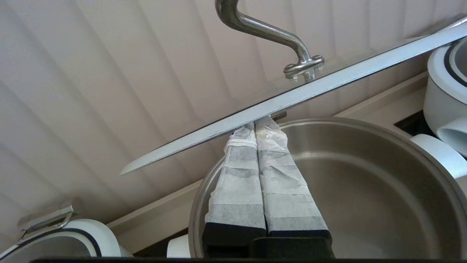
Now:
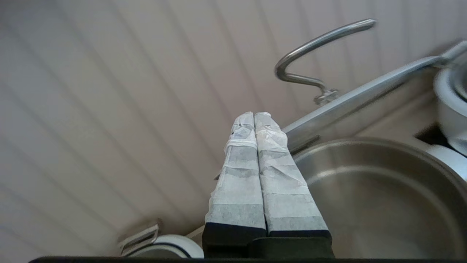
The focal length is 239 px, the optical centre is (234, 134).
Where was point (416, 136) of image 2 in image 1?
[398, 124]
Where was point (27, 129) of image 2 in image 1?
out of view
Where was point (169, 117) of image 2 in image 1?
[89, 65]
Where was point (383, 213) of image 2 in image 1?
[349, 212]
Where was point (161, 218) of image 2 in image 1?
[82, 198]
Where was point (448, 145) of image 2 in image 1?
[435, 136]
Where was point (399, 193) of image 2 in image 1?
[371, 189]
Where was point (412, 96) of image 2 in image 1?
[398, 79]
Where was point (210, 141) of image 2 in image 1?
[149, 105]
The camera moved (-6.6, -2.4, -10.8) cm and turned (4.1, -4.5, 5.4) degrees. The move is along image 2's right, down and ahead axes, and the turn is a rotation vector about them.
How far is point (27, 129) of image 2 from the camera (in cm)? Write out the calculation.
Same point in image 1: out of view, so can't triangulate
Depth ≈ 43.4 cm
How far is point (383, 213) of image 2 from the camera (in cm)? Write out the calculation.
Same point in image 1: (349, 212)
Lens distortion: small
Corrected for the turn = (349, 212) rotated by (-4.1, 4.5, -5.4) degrees = (385, 222)
Shift in y = 222 − 213 = 9 px, too small to triangulate
Depth ≈ 43.9 cm
